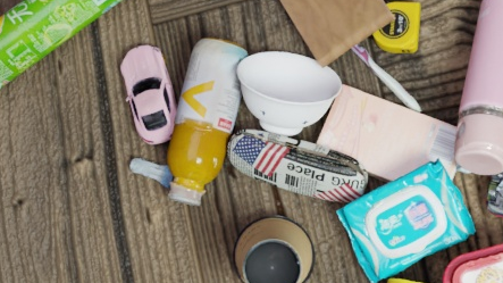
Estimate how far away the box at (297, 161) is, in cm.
116.8
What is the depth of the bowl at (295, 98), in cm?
117.2
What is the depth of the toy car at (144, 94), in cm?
122.3
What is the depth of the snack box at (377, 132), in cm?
117.1
